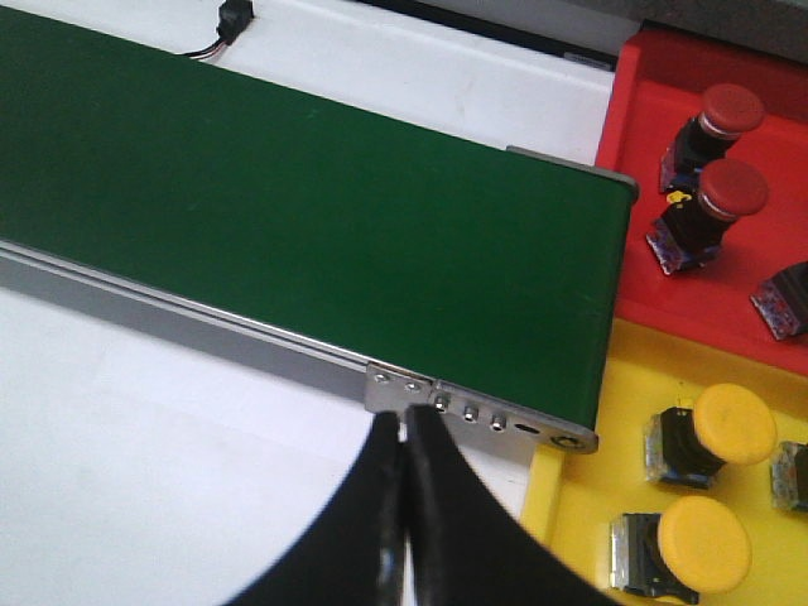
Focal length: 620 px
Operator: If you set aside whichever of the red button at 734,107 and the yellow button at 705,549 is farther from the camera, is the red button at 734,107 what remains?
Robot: No
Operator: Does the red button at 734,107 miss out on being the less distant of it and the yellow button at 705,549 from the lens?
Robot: Yes
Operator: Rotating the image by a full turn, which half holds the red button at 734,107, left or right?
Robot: Right
